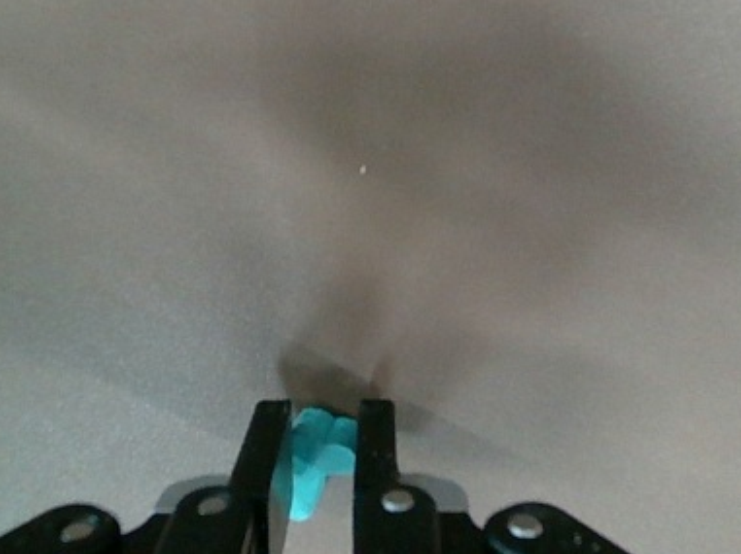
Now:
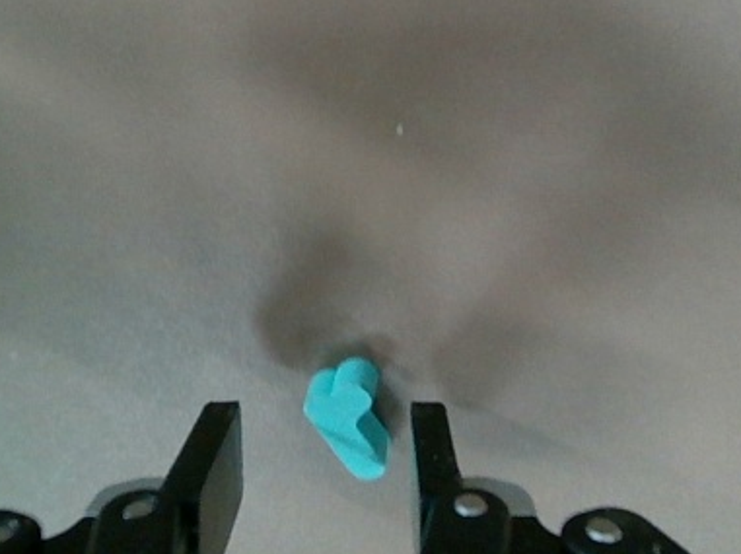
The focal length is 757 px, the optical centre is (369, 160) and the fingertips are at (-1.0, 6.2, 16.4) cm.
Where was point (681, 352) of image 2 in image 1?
[638, 371]
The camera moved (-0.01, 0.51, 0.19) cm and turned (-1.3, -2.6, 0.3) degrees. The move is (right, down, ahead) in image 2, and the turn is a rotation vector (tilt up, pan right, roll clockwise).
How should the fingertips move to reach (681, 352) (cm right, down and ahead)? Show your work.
Same point in image 1: (638, 371)
Lens distortion: small
With the camera's turn undone = (638, 371) rotated by (1.3, 2.6, -0.3) degrees = (677, 355)
Shift in x = 677 - 681 = -4 px, too small to triangulate
Estimated depth ≈ 14.5 cm
Right of the camera = (x - centre x) · depth / focal length = (681 - 369) · 14.5 / 757 = 6.0 cm
Down from the camera = (y - centre y) · depth / focal length = (352 - 160) · 14.5 / 757 = 3.7 cm
Offset = (right, down, depth) - fingertips = (6.0, 3.7, 14.5) - (-1.0, 6.2, 16.4) = (7.0, -2.5, -1.9) cm
Would the fingertips close on that exact spot? no
